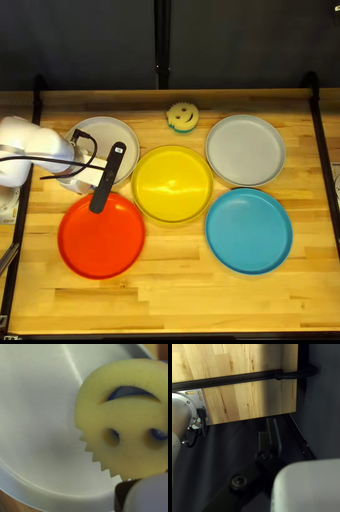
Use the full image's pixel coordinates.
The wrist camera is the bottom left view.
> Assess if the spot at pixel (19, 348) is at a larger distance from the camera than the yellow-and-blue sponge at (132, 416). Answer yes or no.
Yes
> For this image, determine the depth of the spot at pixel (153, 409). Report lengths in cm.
15.6 cm
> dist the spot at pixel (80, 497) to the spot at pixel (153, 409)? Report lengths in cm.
20.2 cm
